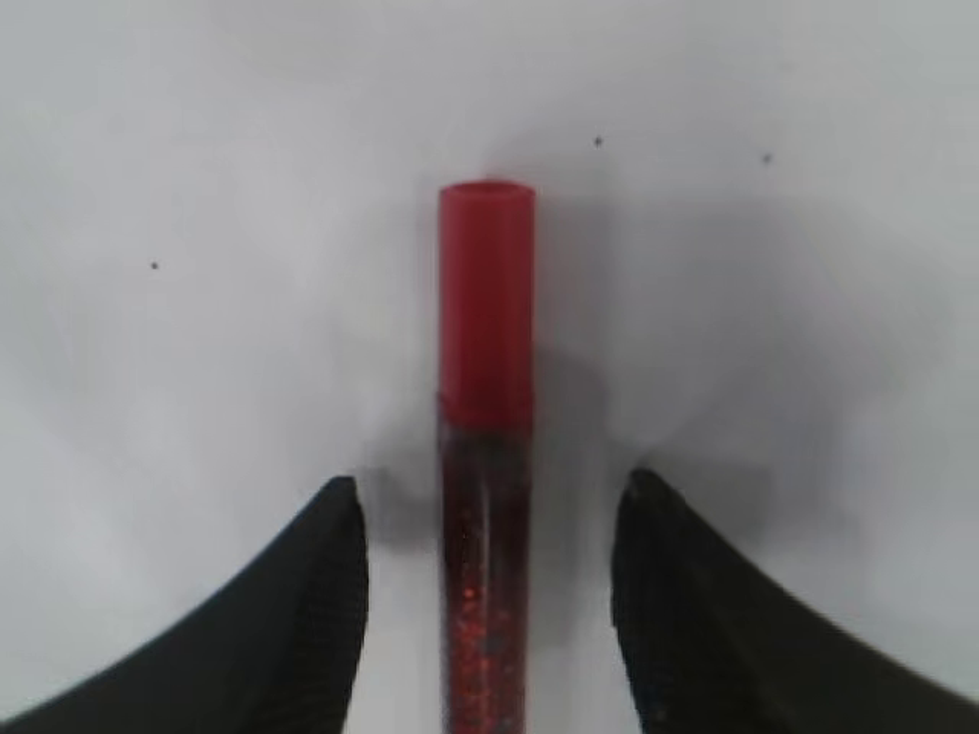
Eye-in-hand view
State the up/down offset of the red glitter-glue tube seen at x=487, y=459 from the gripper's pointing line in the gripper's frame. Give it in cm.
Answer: Nudge it 1.5 centimeters up.
